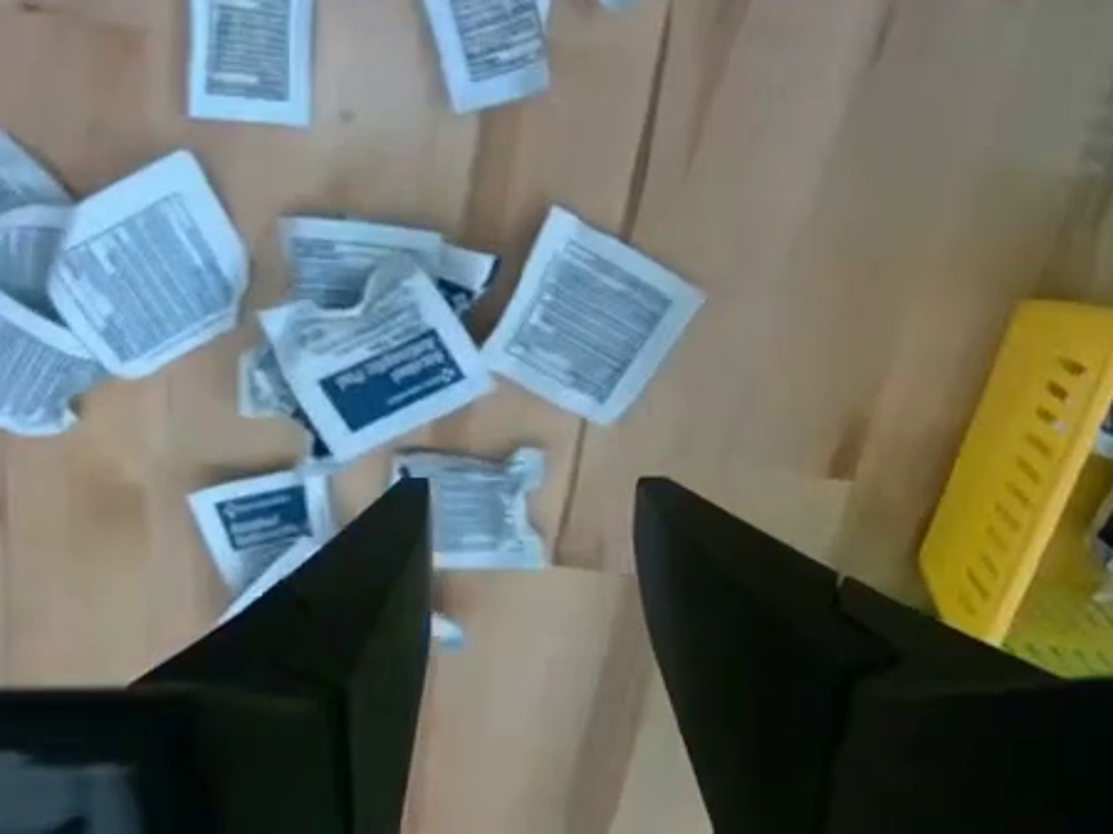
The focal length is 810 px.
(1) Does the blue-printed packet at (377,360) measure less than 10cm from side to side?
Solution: Yes.
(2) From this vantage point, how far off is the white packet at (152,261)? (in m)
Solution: Roughly 0.232m.
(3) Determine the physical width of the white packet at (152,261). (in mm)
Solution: Roughly 55mm.
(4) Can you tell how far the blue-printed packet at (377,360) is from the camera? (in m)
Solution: Roughly 0.237m.
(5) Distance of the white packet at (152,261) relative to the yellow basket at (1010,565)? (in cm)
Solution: Roughly 24.5cm.
